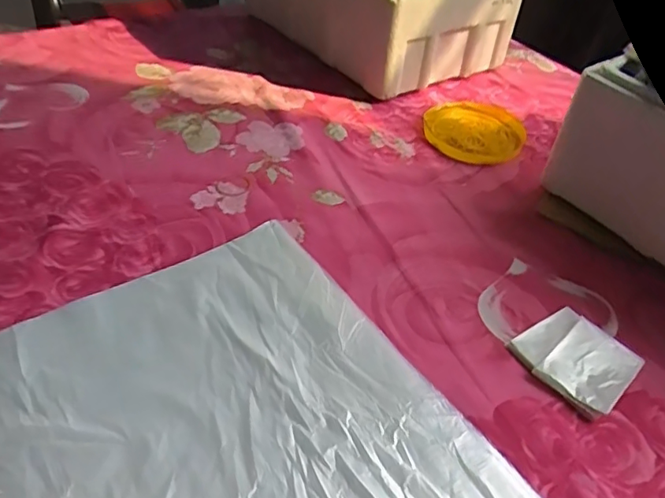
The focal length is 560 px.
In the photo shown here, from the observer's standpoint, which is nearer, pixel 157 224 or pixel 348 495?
pixel 348 495

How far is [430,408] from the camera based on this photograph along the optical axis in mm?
439

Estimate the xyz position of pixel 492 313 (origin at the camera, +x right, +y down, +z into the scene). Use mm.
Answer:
(151, 60, 523)

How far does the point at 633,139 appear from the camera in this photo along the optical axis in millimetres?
566

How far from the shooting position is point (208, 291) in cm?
51.1

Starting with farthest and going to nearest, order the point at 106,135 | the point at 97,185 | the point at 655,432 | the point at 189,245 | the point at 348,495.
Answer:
the point at 106,135
the point at 97,185
the point at 189,245
the point at 655,432
the point at 348,495

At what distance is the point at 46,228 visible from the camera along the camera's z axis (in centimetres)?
56.4

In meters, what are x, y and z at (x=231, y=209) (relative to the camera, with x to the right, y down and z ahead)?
(-0.112, -0.044, 0.613)

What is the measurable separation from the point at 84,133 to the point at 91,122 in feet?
0.075

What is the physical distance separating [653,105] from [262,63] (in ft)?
1.764

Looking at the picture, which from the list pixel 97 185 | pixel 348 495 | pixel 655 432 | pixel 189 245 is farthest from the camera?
pixel 97 185

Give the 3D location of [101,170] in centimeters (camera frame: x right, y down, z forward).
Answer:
(-26.7, -9.0, 64.2)

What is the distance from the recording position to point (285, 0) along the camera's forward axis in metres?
0.892

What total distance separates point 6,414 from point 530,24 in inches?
73.47

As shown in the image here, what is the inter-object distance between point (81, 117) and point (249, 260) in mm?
375

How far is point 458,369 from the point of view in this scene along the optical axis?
1.579 ft

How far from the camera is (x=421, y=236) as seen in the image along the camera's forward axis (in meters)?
0.592

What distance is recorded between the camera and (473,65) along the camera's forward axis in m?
0.860

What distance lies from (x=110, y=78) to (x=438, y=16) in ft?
1.648

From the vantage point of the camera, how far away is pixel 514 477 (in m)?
0.406

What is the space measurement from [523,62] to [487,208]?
424 mm

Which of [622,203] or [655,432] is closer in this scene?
[655,432]
